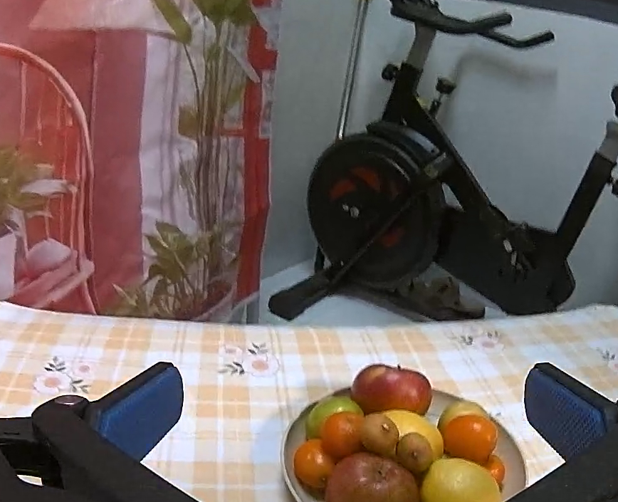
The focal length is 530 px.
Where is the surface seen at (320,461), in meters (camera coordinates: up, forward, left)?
(-0.154, 0.371, -0.006)

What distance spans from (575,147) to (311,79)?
854mm

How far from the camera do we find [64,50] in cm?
62.5

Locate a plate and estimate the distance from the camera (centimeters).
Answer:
(514, 455), 39.3 centimeters

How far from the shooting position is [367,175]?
1534 millimetres

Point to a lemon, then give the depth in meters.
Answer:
(459, 485), 0.328 meters

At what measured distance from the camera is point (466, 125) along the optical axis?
160.3 cm

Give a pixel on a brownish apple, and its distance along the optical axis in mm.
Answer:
(372, 485), 325 mm

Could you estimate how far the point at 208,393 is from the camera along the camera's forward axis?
0.486 meters

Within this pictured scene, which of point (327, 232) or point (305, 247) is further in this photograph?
point (305, 247)

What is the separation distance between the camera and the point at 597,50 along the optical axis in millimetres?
1271

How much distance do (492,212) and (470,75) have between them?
1.939 feet

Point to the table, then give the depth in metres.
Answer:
[235,352], 0.557 metres

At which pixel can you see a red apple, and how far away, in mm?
(391, 389), 422 mm

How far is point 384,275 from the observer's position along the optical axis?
1606mm

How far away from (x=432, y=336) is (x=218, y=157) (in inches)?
22.99

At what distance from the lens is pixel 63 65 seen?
0.634 meters

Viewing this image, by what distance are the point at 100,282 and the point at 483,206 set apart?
0.849 m

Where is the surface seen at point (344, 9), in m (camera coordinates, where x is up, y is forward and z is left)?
(0.811, 1.664, -0.111)

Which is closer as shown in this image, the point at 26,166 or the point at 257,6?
the point at 26,166

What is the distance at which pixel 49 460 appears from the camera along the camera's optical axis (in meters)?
0.088

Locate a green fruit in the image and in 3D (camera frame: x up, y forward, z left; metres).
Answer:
[331, 410], at (-0.126, 0.410, -0.017)

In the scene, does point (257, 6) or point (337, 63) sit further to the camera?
point (337, 63)
